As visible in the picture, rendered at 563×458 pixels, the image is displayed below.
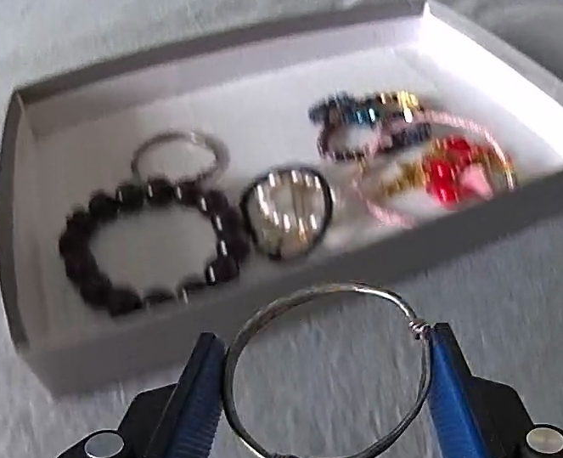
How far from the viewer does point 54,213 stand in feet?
0.816

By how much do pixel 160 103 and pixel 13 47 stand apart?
19.8 centimetres

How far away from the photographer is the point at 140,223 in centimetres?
24.1

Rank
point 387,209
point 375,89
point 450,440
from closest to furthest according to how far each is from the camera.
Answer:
point 450,440
point 387,209
point 375,89

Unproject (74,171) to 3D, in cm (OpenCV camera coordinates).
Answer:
(-11.5, -3.1, 27.2)

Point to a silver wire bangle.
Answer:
(327, 383)

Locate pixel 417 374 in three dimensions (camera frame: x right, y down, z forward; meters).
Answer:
(0.050, 0.054, 0.184)

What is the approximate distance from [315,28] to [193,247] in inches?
7.26

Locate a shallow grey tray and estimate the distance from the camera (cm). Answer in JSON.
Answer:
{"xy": [124, 353], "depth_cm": 17.0}

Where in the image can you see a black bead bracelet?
(149, 248)

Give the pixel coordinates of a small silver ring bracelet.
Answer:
(175, 155)

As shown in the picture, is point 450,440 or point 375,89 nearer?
point 450,440

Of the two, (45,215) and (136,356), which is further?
(45,215)

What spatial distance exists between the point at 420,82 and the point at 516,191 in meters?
0.147

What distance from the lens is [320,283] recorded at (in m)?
0.187

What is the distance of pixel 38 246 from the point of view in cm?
22.8

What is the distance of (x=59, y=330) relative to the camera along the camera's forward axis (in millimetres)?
197

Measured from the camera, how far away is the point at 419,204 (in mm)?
246

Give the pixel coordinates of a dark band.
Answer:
[285,211]

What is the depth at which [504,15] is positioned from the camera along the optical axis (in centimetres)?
43.1

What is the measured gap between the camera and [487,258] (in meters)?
0.223

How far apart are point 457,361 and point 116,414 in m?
0.128
